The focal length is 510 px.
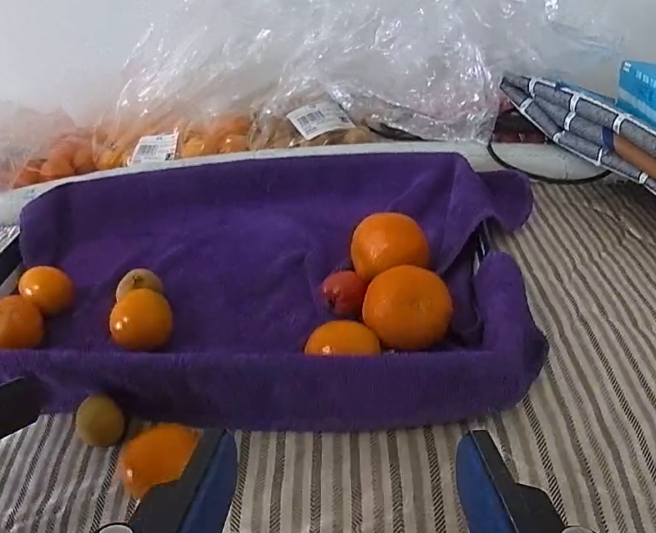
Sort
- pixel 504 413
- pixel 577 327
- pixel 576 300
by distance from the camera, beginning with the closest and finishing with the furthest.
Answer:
pixel 504 413
pixel 577 327
pixel 576 300

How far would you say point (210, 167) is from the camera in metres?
0.378

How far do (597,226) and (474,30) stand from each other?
172mm

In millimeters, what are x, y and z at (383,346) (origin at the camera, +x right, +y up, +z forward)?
(25, -35, 221)

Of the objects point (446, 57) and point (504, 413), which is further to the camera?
point (446, 57)

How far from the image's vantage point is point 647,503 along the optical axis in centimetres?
15.6

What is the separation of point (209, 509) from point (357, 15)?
1.475 feet

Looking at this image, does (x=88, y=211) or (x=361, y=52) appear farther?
(x=361, y=52)

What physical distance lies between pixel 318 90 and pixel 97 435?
0.339 metres

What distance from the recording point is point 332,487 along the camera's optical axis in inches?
7.36

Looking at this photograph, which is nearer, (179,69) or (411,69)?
(411,69)

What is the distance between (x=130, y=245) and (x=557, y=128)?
0.342 metres

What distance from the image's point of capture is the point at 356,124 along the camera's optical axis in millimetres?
453

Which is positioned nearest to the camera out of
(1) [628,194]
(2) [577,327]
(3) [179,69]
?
(2) [577,327]

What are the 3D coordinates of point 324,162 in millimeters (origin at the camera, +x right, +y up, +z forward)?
(-3, 76, 365)

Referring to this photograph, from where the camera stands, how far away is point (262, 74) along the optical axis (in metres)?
0.472

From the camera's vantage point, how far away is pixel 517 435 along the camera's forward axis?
0.196 m

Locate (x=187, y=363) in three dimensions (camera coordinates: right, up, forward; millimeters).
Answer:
(-59, -40, 202)

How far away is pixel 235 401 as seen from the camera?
206 mm

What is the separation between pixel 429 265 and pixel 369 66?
22.5cm

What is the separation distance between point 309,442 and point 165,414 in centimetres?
6.8

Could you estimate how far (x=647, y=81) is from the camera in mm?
376

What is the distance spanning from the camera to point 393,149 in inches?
14.55
